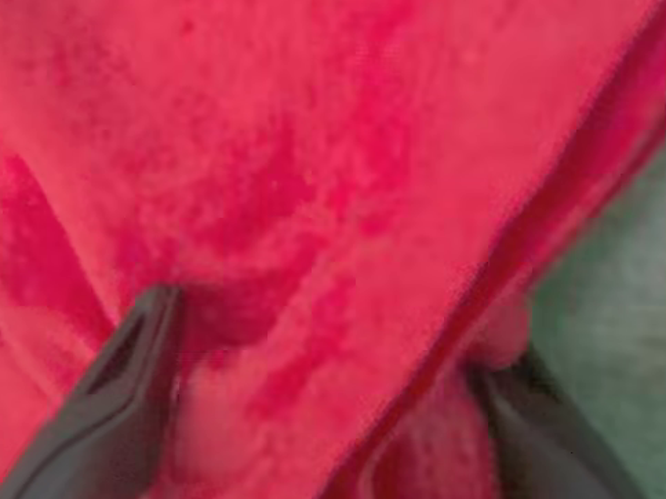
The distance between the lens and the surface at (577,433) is eight centimetres.
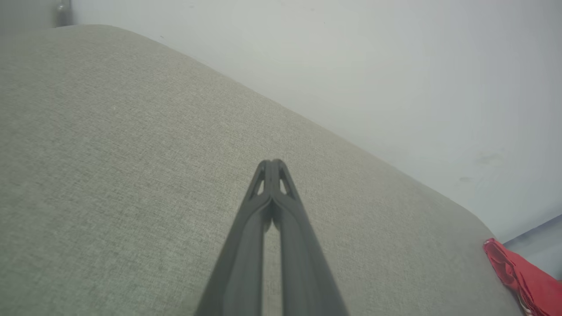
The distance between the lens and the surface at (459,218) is forty-nine centimetres.
